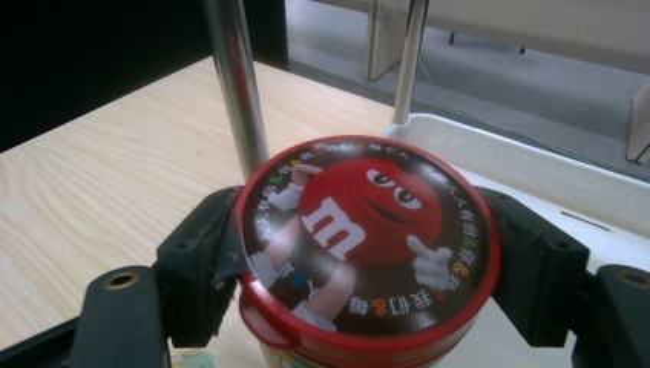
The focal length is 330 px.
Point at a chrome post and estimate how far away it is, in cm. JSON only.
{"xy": [236, 85], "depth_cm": 10.9}
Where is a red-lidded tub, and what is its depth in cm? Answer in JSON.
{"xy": [368, 236], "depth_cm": 7.7}
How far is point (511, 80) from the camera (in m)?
1.667
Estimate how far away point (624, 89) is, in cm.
160.4
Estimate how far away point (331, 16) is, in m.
2.242
